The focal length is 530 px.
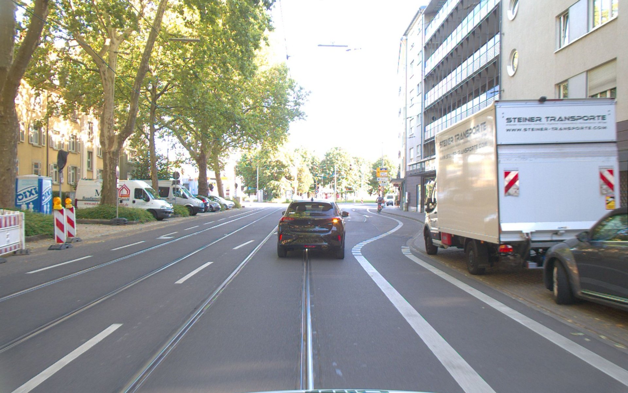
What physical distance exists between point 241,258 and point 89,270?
3.54 meters

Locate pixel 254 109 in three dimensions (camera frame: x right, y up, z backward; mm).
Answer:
(-6410, 7824, -52107)

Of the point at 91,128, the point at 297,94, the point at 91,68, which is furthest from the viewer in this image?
the point at 297,94

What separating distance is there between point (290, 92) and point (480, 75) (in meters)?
32.2

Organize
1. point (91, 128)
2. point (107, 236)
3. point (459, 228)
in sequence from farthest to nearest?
point (91, 128) > point (107, 236) > point (459, 228)

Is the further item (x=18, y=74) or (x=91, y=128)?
(x=91, y=128)

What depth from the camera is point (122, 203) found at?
31.9 metres

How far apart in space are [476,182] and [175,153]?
61.8 meters

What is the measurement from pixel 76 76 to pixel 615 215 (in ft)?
115

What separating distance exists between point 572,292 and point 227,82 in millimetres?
36619

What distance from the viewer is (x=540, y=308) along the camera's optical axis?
24.8 ft

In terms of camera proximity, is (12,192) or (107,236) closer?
(12,192)

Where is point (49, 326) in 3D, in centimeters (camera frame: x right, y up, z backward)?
(-319, -150, -626)

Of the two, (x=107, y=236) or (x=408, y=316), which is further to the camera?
(x=107, y=236)

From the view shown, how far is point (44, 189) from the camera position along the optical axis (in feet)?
79.8

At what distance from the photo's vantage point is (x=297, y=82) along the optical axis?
5919cm

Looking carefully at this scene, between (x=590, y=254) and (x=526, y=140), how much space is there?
2.63 metres

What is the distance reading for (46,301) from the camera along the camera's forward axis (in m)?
7.63

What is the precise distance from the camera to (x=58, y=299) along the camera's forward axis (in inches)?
306

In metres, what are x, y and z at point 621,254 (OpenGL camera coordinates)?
(3.74, -0.72, -6.53)

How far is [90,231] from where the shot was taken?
23039mm

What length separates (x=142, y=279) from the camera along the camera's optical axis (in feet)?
31.6

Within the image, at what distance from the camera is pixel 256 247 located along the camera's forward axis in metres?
15.8
